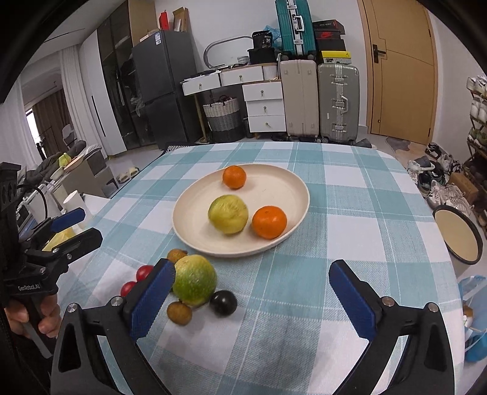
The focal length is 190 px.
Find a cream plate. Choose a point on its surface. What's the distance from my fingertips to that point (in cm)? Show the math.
Where the fingertips would meet: at (253, 261), depth ≈ 12.9 cm
Cream plate: at (269, 185), depth ≈ 33.9 cm
Ahead = object depth − fingertip depth = 33.9 − 12.9 = 21.0 cm
Right of the fingertips ≈ 3.1 cm
Down from the fingertips ≈ -8.1 cm
Total distance = √(ahead² + right² + down²) = √(21.0² + 3.1² + (-8.1)²) = 22.7 cm
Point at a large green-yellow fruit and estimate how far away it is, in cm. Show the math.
Pixel: (229, 211)
Edge pixels: (213, 201), (244, 226)
Apparent span = √((244 − 213)² + (226 − 201)²) = 40 px
True span ≈ 5.4 cm
Distance = focal length × true span / apparent span = 190 × 5.4 / 40 = 25.6 cm
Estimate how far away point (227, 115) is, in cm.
206.2
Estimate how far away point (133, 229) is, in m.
0.31
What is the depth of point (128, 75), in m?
1.99
